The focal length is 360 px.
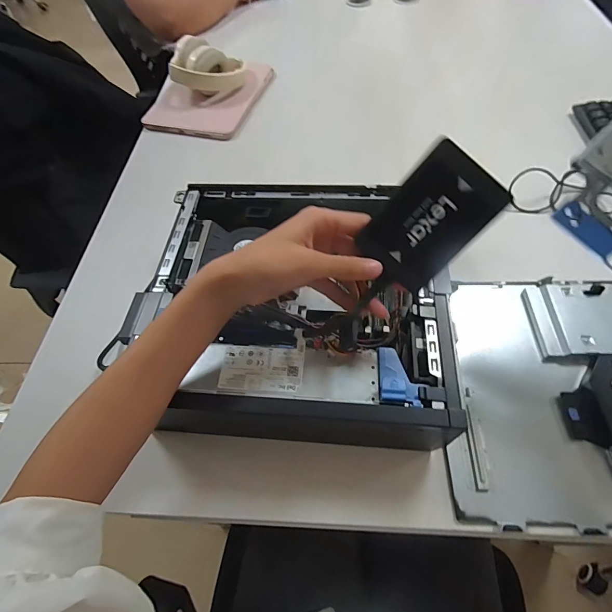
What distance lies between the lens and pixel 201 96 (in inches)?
28.59

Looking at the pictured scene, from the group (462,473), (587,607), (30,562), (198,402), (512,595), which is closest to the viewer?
(30,562)

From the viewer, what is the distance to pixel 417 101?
0.743 metres

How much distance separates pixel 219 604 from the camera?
0.571 meters

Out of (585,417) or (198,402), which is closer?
(198,402)

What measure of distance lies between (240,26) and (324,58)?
0.887 feet

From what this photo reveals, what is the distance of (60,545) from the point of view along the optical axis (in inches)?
9.70

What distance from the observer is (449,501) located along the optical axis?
34.7cm

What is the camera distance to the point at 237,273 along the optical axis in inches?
10.96

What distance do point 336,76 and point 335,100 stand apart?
0.254 ft

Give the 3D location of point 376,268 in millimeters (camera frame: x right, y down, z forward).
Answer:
(57, -30, 293)

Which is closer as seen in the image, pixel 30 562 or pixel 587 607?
pixel 30 562

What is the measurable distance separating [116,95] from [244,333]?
2.184 ft

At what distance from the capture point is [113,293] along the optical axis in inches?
22.51

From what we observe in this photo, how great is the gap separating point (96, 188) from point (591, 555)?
146.1 centimetres

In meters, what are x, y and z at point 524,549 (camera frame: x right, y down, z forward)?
(0.567, 0.633, 0.944)

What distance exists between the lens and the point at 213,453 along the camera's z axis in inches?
15.29

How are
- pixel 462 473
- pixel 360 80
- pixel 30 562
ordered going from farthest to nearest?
pixel 360 80, pixel 462 473, pixel 30 562

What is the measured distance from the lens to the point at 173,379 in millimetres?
299

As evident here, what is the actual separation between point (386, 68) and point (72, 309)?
77.9 cm

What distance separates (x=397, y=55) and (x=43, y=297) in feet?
3.083

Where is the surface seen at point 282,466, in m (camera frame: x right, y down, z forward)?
(-0.025, 0.172, 0.390)
